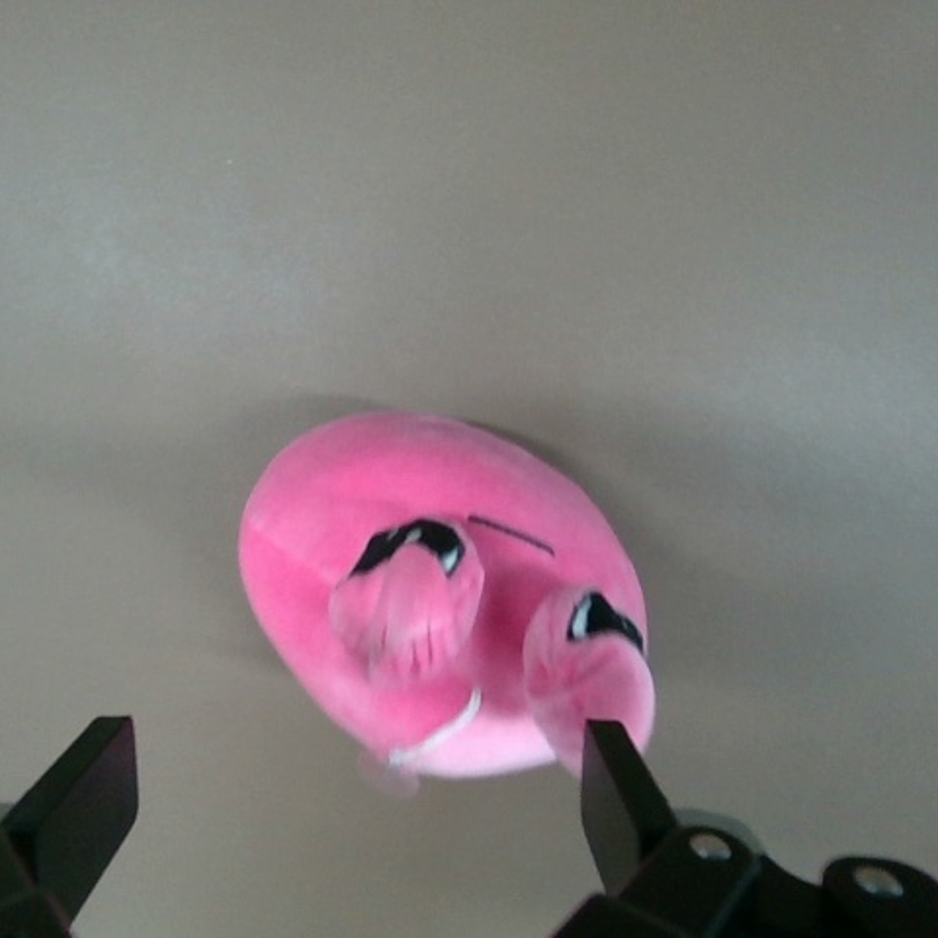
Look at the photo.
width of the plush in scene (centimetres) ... 16.0
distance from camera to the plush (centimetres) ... 22.6
